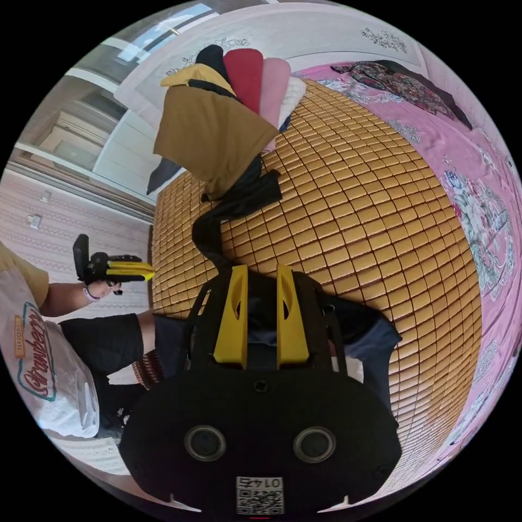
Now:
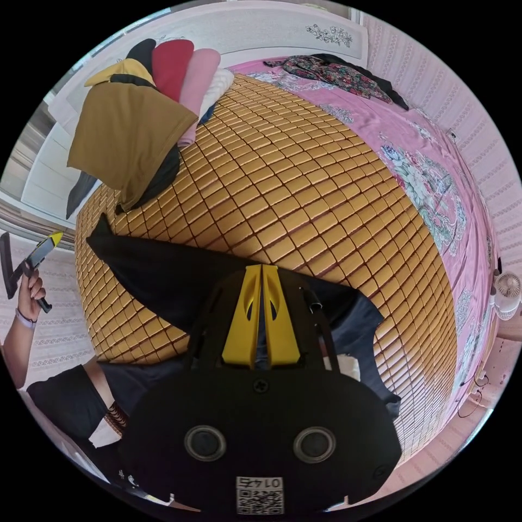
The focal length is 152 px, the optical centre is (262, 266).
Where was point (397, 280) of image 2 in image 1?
[432, 308]
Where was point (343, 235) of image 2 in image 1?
[393, 255]
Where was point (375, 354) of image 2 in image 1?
[391, 371]
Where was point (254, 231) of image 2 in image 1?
[318, 238]
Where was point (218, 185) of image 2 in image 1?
[293, 193]
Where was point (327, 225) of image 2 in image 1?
[380, 243]
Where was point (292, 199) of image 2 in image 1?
[355, 216]
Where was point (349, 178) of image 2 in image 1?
[409, 202]
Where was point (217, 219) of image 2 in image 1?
[289, 222]
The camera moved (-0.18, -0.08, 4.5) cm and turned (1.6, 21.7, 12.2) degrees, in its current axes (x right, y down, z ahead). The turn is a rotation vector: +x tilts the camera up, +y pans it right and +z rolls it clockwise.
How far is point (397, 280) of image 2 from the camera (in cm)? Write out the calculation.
Match in image 1: (432, 308)
Lens distortion: too large to triangulate
Depth by eye ≈ 16.3 cm
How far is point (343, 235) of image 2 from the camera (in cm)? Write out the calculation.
Match in image 1: (393, 255)
Lens distortion: too large to triangulate
Depth by eye ≈ 17.5 cm
